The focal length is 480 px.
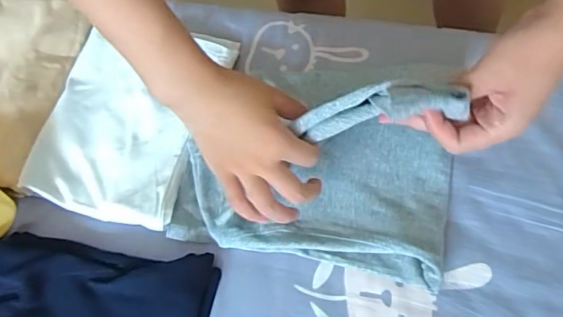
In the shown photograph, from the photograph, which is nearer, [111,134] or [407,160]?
[407,160]

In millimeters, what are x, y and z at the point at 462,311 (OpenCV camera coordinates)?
(150, 127, 400)

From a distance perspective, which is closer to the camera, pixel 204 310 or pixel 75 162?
pixel 204 310

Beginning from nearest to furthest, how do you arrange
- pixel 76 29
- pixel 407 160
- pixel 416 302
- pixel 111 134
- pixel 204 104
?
pixel 204 104, pixel 416 302, pixel 407 160, pixel 111 134, pixel 76 29

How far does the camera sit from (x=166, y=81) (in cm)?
34.0

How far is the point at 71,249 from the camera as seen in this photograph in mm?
453

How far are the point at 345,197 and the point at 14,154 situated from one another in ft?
1.08

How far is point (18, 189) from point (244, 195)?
0.859ft

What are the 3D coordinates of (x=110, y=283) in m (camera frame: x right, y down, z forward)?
(-0.155, 0.114, 0.437)

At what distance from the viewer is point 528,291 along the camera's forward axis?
0.40 metres

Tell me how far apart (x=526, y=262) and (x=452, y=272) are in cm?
6.2

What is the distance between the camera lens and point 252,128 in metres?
0.36

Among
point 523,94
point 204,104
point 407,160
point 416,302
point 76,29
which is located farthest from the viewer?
point 76,29

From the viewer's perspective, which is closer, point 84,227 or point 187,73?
point 187,73

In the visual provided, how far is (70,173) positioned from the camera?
48.4 cm

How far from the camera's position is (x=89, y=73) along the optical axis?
20.71 inches

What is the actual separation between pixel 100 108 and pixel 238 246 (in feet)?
0.70

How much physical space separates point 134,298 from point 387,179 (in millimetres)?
252

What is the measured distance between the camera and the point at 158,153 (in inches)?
18.78

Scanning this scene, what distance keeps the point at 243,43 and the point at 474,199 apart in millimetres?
281

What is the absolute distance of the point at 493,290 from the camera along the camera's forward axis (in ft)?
1.31

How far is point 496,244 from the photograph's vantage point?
41.1cm

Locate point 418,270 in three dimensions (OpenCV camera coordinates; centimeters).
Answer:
(11.6, 9.4, 40.7)
